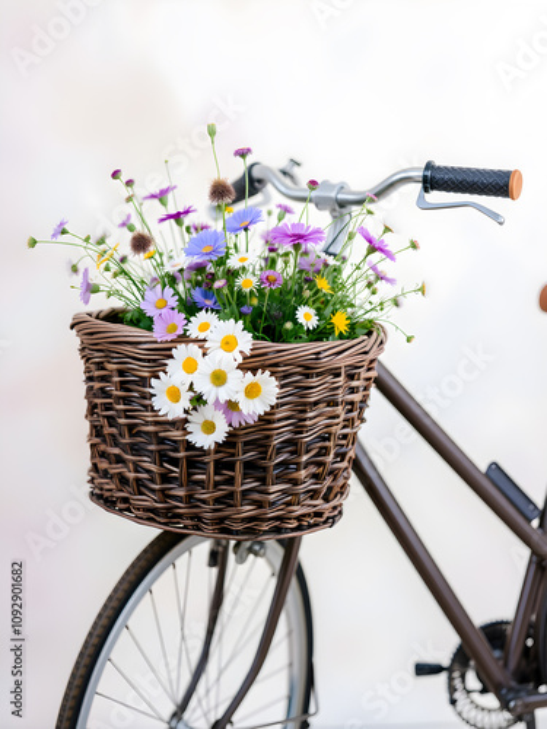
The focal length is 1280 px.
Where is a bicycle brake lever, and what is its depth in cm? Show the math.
Pixel: (439, 206)
Edge pixels: (416, 200), (503, 217)
Size in pixels = √((503 − 416)² + (217 − 200)²) = 89 px
Actual size ≈ 11.1 cm
Distance from the camera = focal length × actual size ÷ size in pixels = 1280 × 11.1 ÷ 89 = 159.6 cm
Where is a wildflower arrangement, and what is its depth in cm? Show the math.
Pixel: (232, 290)
Edge pixels: (28, 244), (422, 290)
Size in pixels = √((422 − 28)² + (290 − 244)²) = 397 px
Actual size ≈ 46.6 cm
Distance from the camera = focal length × actual size ÷ size in pixels = 1280 × 46.6 ÷ 397 = 150.2 cm
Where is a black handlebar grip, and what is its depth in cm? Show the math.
Pixel: (473, 181)
Edge pixels: (423, 177), (521, 185)
Size in pixels = √((521 − 423)² + (185 − 177)²) = 98 px
Actual size ≈ 11.9 cm
Distance from the camera = focal length × actual size ÷ size in pixels = 1280 × 11.9 ÷ 98 = 155.4 cm
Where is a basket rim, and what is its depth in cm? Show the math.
Pixel: (257, 344)
Edge pixels: (70, 324), (382, 344)
Size in pixels = √((382 − 70)² + (344 − 324)²) = 313 px
Actual size ≈ 35.5 cm
Distance from the camera = focal length × actual size ÷ size in pixels = 1280 × 35.5 ÷ 313 = 145.2 cm
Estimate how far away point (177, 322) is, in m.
1.43
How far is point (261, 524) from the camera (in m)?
1.48
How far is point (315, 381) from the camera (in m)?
1.45
